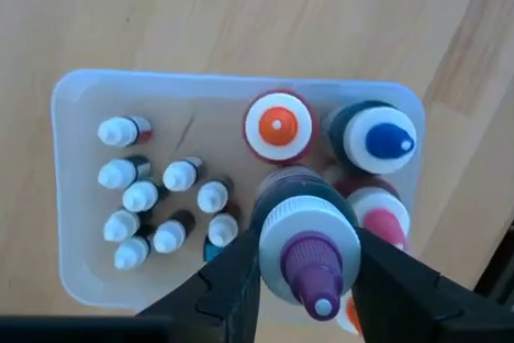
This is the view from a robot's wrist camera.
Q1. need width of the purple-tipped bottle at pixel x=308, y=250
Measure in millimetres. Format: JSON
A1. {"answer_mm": 13}

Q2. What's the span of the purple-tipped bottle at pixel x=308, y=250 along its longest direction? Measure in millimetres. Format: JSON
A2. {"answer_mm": 20}

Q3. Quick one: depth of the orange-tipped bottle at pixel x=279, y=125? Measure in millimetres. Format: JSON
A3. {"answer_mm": 134}

